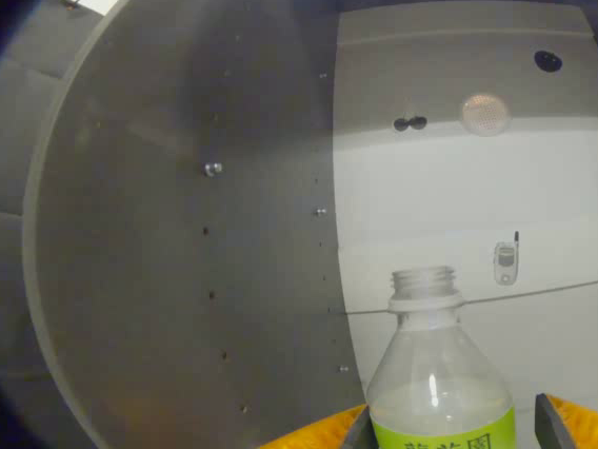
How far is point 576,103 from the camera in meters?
0.276

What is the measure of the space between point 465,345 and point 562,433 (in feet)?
0.192

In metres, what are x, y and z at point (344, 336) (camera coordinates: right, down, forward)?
(0.041, 0.131, 0.332)

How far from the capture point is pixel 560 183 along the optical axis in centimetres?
28.0

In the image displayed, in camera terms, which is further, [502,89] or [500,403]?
[502,89]

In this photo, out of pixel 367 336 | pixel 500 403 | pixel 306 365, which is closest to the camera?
pixel 500 403

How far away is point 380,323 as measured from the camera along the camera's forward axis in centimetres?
33.8

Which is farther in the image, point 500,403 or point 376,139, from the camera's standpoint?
point 376,139

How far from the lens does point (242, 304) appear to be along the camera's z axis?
0.183 metres

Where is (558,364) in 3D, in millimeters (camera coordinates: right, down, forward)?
(269, 186, 260)

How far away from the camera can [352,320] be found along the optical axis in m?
0.351

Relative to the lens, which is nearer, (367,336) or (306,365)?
(306,365)

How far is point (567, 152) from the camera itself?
27.8 cm

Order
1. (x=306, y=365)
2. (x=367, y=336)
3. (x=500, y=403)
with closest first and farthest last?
(x=500, y=403) < (x=306, y=365) < (x=367, y=336)

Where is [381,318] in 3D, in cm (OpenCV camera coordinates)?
(8.3, 11.4, 33.8)

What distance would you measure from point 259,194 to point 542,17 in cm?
46.4

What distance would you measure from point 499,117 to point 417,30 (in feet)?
0.604

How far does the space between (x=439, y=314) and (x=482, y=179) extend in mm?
261

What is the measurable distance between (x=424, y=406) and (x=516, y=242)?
27.3cm

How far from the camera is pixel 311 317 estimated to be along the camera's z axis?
26.5 centimetres

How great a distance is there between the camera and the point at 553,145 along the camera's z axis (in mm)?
286

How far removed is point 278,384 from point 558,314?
299 mm

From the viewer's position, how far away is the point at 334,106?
39.0 cm
